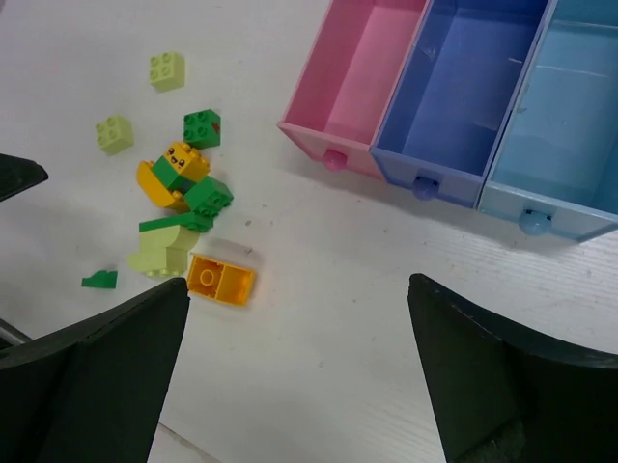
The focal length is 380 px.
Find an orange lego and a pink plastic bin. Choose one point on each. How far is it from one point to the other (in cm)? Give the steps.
Orange lego: at (222, 282), depth ≈ 31.4 cm
Pink plastic bin: at (349, 81), depth ≈ 34.5 cm
Gap across the image ≈ 20.8 cm
Depth gap = 34.5 - 31.4 = 3.1 cm
Distance = √(gap across the image² + depth gap²) = √(20.8² + 3.1²) = 21.0 cm
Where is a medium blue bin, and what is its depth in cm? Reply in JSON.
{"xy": [456, 94], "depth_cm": 31.1}
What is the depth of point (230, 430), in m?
0.333
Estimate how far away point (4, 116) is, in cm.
51.9
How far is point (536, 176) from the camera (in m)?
0.281
